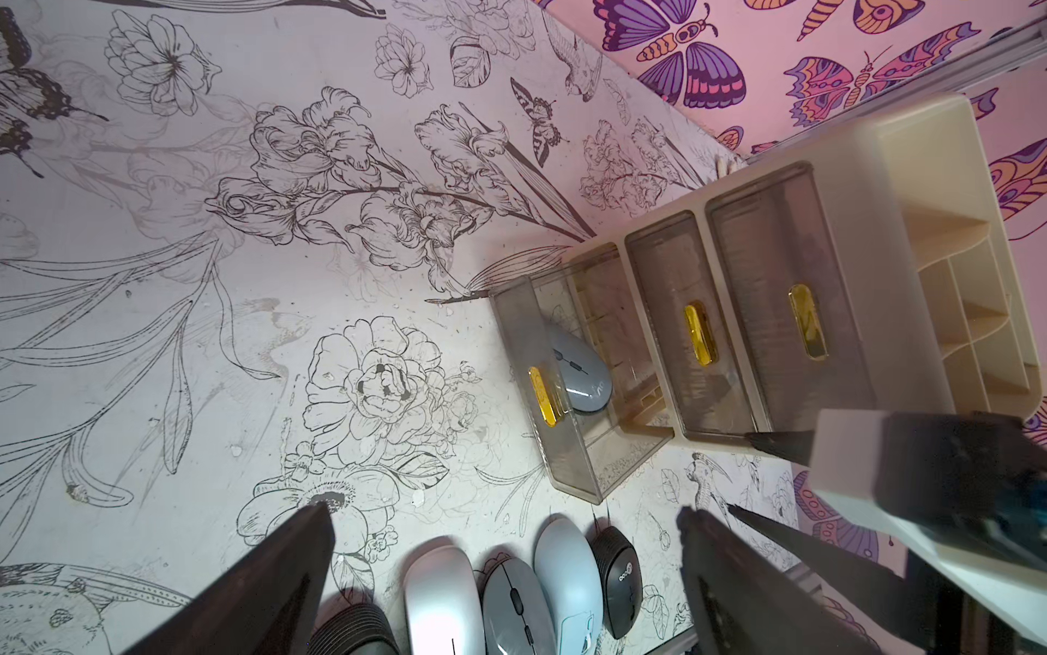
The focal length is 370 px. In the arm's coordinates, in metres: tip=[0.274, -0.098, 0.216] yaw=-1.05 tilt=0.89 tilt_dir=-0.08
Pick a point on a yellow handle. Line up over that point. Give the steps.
Yellow handle: at (536, 374)
Going straight down, the gripper lands at: (342, 456)
Offset right in the image ≈ 0.144 m
Offset up in the image ≈ 0.058 m
Image right, in the arm's axes = (cos(yaw), sin(yaw)) = (cos(-1.05), sin(-1.05)) = (0.498, -0.867)
Image up, in the arm's axes = (-sin(yaw), cos(yaw)) = (0.867, 0.498)
Move = offset right × image right + offset up × image up = 0.144 × (0.498, -0.867) + 0.058 × (0.867, 0.498) = (0.122, -0.096) m
New position = tip + move = (0.274, -0.098) + (0.122, -0.096) = (0.396, -0.194) m
Length of the move = √(0.122² + (-0.096)²) = 0.155 m
Lined up before the move (within 0.02 m)? 0.155 ≥ 0.02, so no
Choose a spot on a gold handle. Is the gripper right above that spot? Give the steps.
Gold handle: at (696, 315)
Going straight down, the gripper lands at: (342, 456)
Offset right in the image ≈ 0.219 m
Offset up in the image ≈ 0.096 m
Image right, in the arm's axes = (cos(yaw), sin(yaw)) = (cos(-1.05), sin(-1.05)) = (0.498, -0.867)
Image up, in the arm's axes = (-sin(yaw), cos(yaw)) = (0.867, 0.498)
Move = offset right × image right + offset up × image up = 0.219 × (0.498, -0.867) + 0.096 × (0.867, 0.498) = (0.192, -0.142) m
New position = tip + move = (0.274, -0.098) + (0.192, -0.142) = (0.466, -0.240) m
Length of the move = √(0.192² + (-0.142)²) = 0.239 m
Lined up (within 0.02 m)? 0.239 ≥ 0.02, so no
